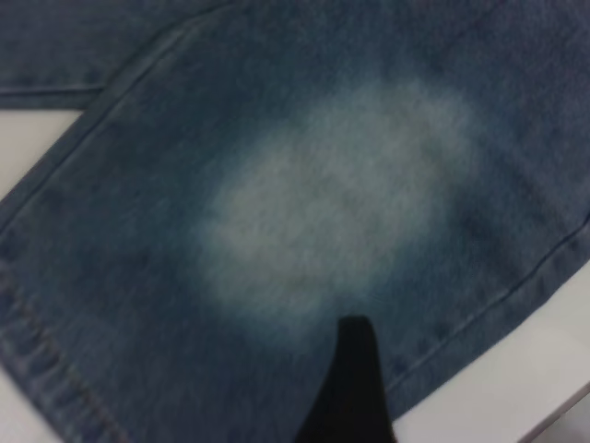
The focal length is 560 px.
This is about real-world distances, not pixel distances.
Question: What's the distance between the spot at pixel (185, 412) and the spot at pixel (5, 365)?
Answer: 3.0 inches.

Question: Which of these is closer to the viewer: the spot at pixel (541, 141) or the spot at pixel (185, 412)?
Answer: The spot at pixel (185, 412).

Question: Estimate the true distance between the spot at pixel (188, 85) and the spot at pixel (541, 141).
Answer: 7.0 inches.

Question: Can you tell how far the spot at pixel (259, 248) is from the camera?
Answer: 10.2 inches.

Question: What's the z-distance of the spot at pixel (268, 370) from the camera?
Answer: 10.0 inches.

